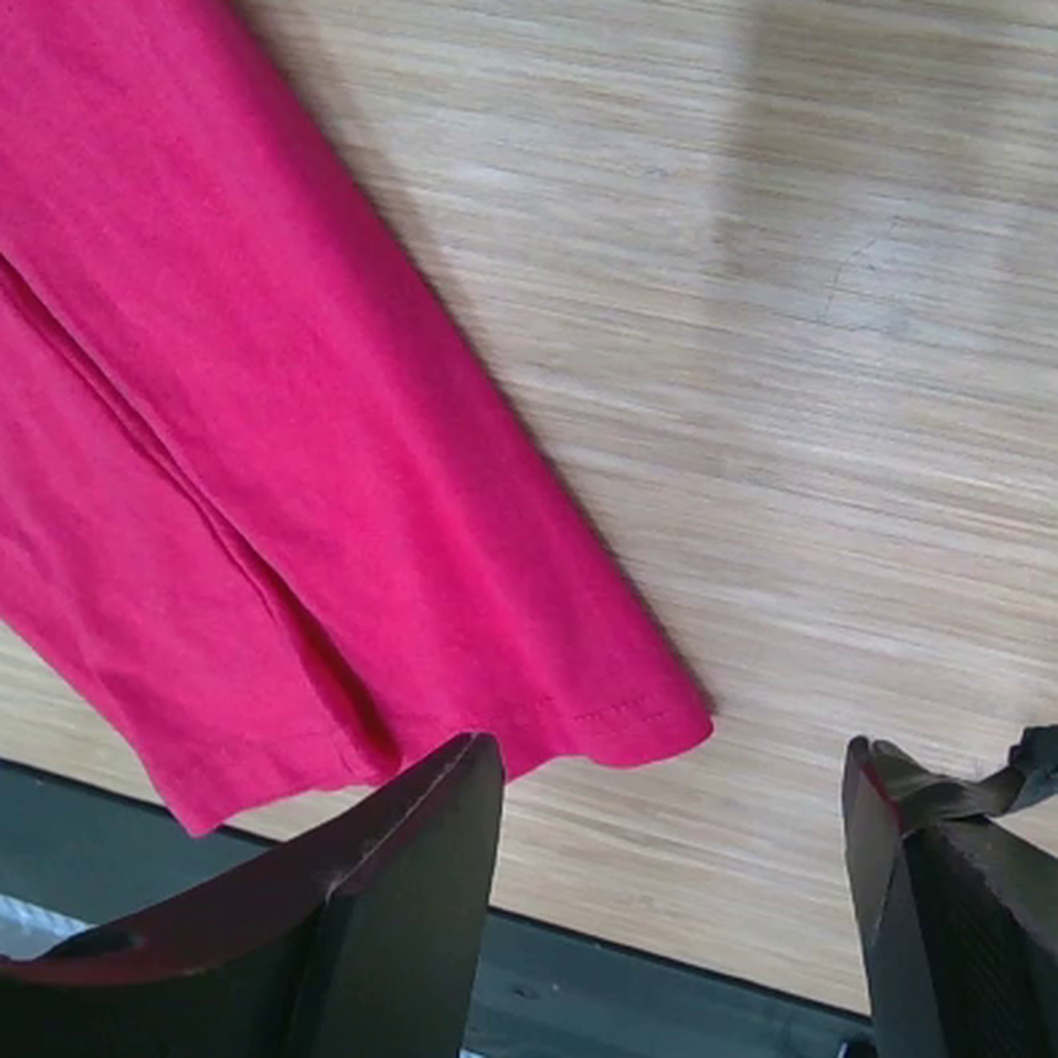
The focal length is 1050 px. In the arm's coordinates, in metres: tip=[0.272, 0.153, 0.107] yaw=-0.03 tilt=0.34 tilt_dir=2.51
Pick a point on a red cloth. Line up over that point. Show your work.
Red cloth: at (153, 378)
Spot straight below the gripper: (800, 437)
Gap right in the image: about -0.155 m
Gap up in the image: about -0.004 m
Image right, in the arm's axes = (cos(yaw), sin(yaw)) = (cos(-0.03), sin(-0.03)) = (1.000, -0.030)
Image up, in the arm's axes = (-sin(yaw), cos(yaw)) = (0.030, 1.000)
Move = gap right * image right + gap up * image up = -0.155 * (1.000, -0.030) + (-0.004) * (0.030, 1.000) = (-0.155, 0.001) m
Goal = tip + move = (0.272, 0.153) + (-0.155, 0.001) = (0.117, 0.154) m
Length of the move = sqrt((-0.155)^2 + 0.001^2) = 0.155 m
Lined up before the move (within 0.02 m)? 0.155 >= 0.02, so no
